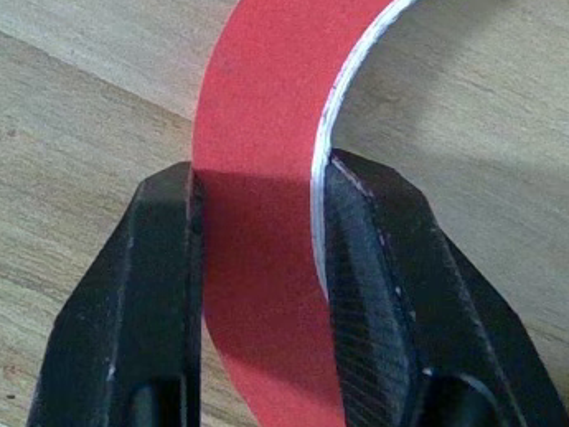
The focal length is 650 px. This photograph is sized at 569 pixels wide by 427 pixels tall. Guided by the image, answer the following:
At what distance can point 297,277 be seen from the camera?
0.320 feet

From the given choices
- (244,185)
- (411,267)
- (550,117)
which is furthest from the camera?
(550,117)

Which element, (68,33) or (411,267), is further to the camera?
(68,33)

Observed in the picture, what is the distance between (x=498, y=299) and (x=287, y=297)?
32mm

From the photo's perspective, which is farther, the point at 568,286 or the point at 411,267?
the point at 568,286

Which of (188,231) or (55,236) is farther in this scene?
(55,236)

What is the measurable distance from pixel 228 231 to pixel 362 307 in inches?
1.00

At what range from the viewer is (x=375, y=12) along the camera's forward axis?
0.096 metres

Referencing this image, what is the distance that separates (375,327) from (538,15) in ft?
0.228

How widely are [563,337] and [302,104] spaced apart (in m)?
0.064

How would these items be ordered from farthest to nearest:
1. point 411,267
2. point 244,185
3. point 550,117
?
point 550,117
point 244,185
point 411,267

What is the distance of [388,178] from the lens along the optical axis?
90 mm

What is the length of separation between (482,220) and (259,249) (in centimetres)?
4.3

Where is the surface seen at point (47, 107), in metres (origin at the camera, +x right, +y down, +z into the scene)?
(-0.040, -0.017, 0.104)

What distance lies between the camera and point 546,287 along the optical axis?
121 millimetres

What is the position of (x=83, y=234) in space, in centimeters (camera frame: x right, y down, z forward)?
(-3.4, 0.4, 10.7)

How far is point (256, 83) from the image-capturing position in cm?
9.5

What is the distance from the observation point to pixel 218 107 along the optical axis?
9.5 cm

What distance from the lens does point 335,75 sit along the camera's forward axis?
3.77 inches

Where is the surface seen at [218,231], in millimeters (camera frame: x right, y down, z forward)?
(-10, 3, 96)

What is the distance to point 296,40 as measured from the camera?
0.095 meters

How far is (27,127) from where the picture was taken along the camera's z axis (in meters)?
0.103

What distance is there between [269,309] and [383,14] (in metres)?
0.046
